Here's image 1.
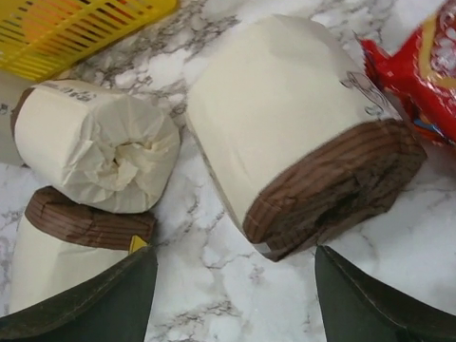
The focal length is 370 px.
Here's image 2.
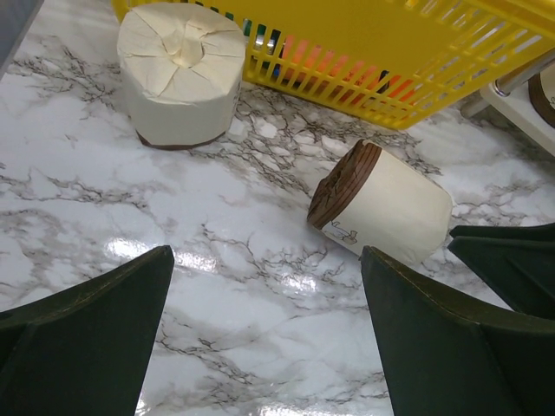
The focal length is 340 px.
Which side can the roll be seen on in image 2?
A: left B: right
A
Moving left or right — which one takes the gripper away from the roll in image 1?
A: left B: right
A
